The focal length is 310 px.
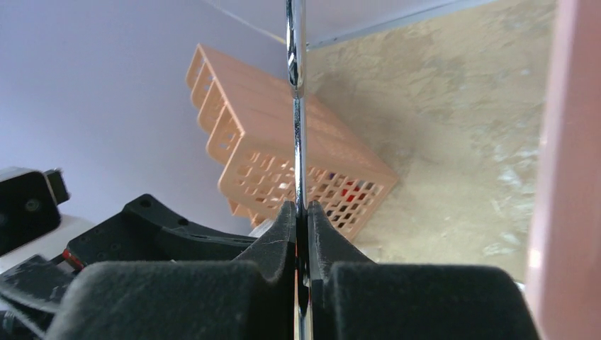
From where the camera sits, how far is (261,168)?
0.359 m

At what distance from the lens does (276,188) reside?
0.390 metres

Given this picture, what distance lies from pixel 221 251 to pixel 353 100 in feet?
1.600

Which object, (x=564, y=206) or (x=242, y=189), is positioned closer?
(x=564, y=206)

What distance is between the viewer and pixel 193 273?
0.034 metres

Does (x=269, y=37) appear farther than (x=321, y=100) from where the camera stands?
Yes

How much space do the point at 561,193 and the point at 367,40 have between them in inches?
18.88

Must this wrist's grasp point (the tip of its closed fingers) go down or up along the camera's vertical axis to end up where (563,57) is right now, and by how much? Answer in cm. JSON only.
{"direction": "up", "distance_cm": 10.1}

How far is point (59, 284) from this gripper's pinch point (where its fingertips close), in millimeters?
128

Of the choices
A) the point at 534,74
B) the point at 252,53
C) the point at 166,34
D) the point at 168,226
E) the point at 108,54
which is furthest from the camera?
the point at 252,53

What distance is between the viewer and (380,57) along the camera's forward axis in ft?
1.868

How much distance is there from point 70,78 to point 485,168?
72.3 centimetres

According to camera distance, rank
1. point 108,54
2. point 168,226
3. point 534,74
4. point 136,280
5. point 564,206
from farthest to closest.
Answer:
point 108,54, point 534,74, point 564,206, point 168,226, point 136,280

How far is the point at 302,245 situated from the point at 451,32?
49.1 cm

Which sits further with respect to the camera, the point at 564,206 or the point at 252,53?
the point at 252,53

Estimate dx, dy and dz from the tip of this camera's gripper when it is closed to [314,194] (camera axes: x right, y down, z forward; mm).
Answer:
(13, 11, 277)

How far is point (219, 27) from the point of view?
0.721 metres

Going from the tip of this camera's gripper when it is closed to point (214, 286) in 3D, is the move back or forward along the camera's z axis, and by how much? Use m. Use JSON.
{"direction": "back", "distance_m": 0.117}

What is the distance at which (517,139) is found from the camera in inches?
14.41

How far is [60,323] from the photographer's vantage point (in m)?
0.031

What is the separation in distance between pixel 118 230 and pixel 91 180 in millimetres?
530

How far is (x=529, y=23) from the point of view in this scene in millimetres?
379

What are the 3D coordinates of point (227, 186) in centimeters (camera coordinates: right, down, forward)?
(-9.1, 1.3, 35.5)

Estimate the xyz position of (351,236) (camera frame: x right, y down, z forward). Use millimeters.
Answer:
(78, 105, 531)

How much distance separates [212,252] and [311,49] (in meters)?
0.686

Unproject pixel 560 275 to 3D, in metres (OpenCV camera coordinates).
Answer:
(0.189, 0.075, 0.226)

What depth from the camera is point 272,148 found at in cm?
34.8
